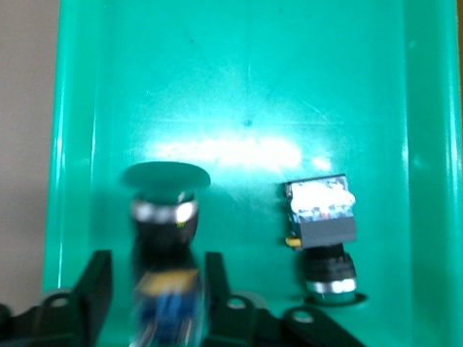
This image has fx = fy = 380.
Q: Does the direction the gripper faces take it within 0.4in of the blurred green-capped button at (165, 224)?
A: No.
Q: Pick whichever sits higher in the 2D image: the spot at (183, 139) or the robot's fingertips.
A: The spot at (183, 139).
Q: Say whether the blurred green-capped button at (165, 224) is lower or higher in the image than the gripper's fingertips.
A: Higher.
